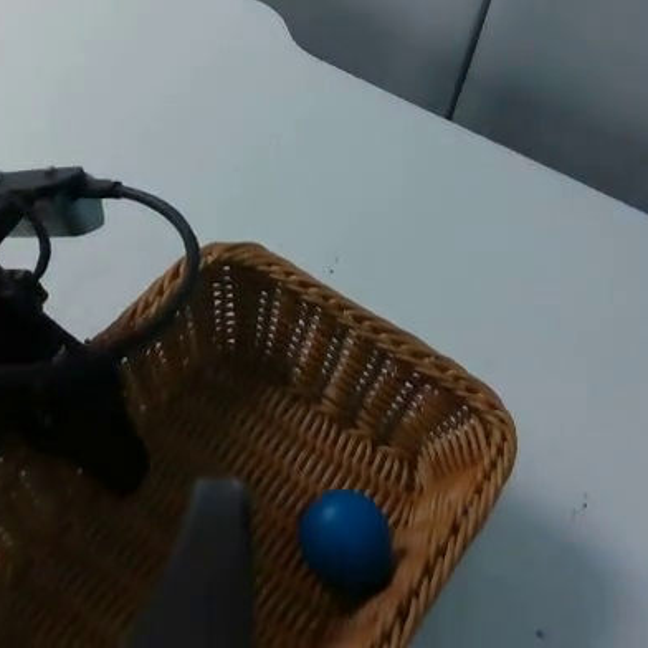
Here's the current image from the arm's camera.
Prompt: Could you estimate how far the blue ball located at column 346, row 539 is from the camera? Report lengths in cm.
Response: It's 47.4 cm away.

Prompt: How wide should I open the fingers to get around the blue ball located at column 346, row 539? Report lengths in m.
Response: Best guess: 0.043 m.

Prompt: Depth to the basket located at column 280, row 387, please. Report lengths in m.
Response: Approximately 0.570 m.

